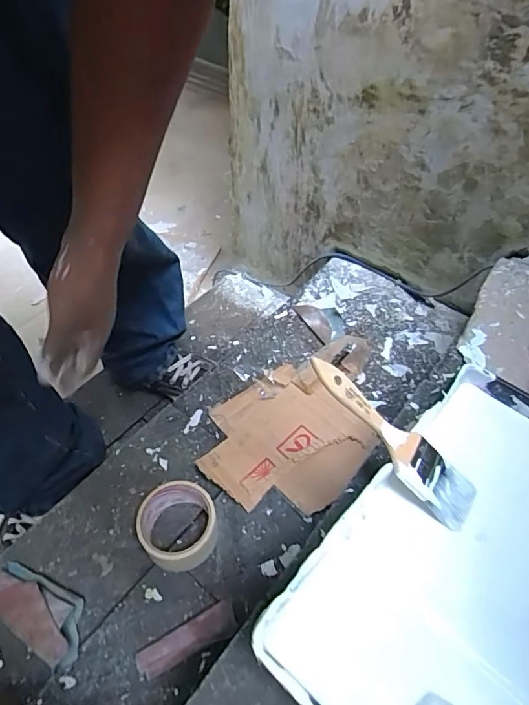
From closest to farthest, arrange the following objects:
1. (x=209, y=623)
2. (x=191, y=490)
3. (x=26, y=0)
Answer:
1. (x=26, y=0)
2. (x=209, y=623)
3. (x=191, y=490)

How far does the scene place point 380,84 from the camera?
0.639 m

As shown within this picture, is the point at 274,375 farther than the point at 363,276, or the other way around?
the point at 363,276

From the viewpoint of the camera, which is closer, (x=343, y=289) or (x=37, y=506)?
(x=37, y=506)

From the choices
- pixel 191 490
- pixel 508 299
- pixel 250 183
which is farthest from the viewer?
pixel 250 183

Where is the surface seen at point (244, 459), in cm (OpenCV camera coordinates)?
(-2.6, 14.2, 60.0)

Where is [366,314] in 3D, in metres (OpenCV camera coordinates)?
(0.176, -0.066, 0.787)

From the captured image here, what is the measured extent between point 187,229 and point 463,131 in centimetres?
98.2

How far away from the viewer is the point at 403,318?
0.781 meters

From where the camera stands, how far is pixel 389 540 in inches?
15.33

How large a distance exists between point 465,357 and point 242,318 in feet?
1.799

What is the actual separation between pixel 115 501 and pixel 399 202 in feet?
2.009

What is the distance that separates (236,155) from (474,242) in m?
0.474

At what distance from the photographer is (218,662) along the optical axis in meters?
0.355

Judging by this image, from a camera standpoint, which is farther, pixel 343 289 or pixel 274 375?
pixel 343 289

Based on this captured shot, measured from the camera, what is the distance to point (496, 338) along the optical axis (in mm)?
567

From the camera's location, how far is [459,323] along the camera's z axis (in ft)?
2.488

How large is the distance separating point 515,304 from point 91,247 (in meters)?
0.524

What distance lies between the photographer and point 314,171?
2.625ft

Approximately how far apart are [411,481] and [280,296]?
70.3 centimetres

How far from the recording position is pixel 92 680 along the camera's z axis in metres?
0.455

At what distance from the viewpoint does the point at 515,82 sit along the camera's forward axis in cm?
53.6

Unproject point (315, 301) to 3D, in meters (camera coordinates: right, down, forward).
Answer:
(0.091, -0.091, 0.813)
